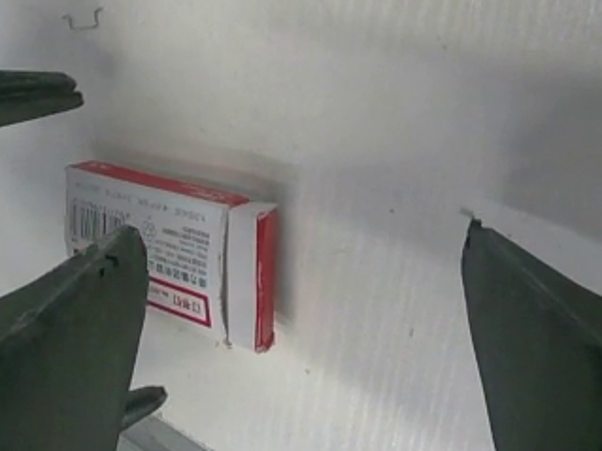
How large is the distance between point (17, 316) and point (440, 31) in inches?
4.11

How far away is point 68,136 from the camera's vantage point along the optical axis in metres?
0.24

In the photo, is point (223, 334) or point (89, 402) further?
point (223, 334)

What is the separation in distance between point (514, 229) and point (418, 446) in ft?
0.22

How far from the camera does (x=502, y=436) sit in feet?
0.41

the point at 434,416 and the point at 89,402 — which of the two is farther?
the point at 434,416

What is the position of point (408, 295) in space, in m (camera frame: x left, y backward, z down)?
(-0.026, -0.181, 0.017)

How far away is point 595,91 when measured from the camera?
141 millimetres

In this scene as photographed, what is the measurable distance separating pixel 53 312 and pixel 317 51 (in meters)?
0.10

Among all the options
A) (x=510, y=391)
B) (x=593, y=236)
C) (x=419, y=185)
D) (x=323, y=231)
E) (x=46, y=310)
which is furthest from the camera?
(x=323, y=231)

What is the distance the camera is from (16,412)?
86mm

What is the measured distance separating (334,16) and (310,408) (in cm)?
10.8

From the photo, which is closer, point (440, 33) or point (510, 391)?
point (510, 391)

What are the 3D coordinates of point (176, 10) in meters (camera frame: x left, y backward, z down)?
(0.035, -0.200, -0.060)

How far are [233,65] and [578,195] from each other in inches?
3.71

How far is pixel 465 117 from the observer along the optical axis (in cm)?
15.9

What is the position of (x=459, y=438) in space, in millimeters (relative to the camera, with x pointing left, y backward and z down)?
(-39, -184, 52)

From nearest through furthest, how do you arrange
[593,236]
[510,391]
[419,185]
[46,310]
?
1. [46,310]
2. [510,391]
3. [593,236]
4. [419,185]

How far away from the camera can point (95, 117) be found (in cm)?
23.2

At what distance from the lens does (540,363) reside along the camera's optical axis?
104mm

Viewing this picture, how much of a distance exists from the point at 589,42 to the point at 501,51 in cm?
1.8

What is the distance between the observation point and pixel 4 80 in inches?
7.30

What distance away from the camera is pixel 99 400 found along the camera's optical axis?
4.71 inches
